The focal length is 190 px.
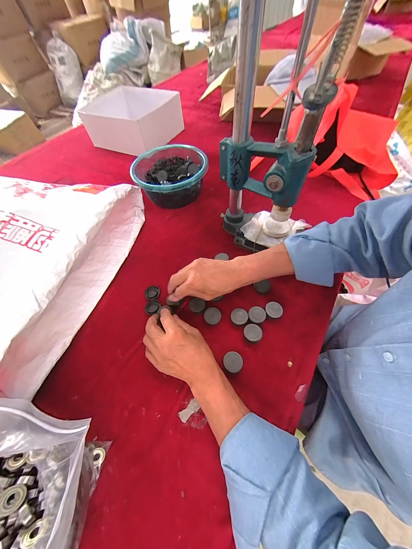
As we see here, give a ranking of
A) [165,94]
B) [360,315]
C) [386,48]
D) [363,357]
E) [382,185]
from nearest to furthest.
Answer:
1. [363,357]
2. [360,315]
3. [382,185]
4. [165,94]
5. [386,48]

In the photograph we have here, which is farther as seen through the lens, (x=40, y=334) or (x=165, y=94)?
(x=165, y=94)

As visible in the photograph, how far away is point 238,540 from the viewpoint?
207 mm

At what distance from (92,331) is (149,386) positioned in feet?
0.514

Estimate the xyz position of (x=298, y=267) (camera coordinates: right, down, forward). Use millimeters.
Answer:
(164, -12, 331)

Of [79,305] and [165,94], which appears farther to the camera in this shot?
[165,94]

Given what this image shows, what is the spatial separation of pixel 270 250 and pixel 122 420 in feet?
1.238

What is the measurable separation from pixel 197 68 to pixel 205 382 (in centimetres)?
204.7

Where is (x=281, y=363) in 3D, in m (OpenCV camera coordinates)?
(0.130, 0.153, 0.320)

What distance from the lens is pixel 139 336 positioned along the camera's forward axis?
0.362 meters

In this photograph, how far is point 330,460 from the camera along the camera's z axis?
0.328 m

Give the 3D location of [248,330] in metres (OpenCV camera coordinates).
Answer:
(0.078, 0.102, 0.340)

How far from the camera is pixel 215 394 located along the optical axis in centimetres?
26.5

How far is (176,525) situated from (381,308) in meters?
0.404

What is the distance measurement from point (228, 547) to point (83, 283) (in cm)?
46.3

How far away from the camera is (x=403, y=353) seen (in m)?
0.215

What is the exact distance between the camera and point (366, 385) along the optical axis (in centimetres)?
25.3

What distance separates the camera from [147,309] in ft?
1.259

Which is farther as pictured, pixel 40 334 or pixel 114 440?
pixel 40 334

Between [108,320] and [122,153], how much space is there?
71.5cm

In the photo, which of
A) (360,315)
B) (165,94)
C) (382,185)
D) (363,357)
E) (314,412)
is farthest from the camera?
(165,94)

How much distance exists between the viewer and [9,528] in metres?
0.199

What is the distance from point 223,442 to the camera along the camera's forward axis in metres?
0.241
